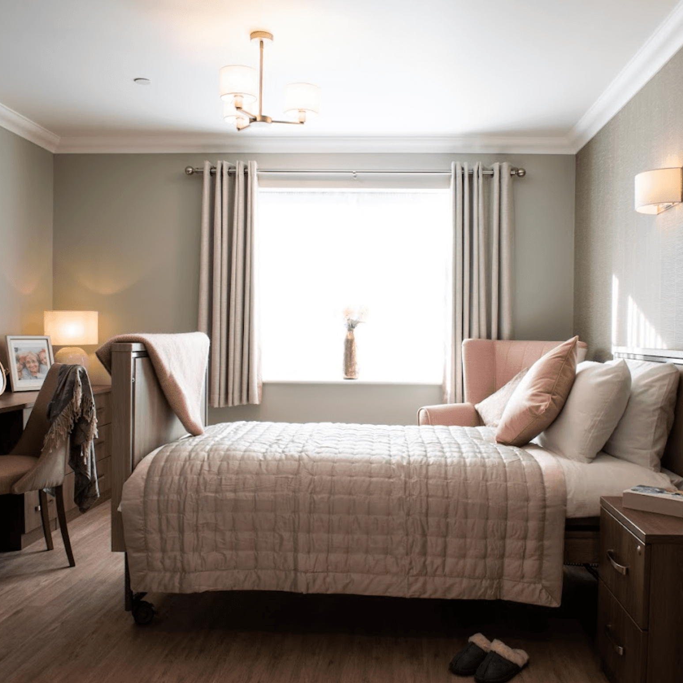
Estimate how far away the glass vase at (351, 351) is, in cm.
497.3
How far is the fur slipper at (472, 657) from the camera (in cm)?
231.6
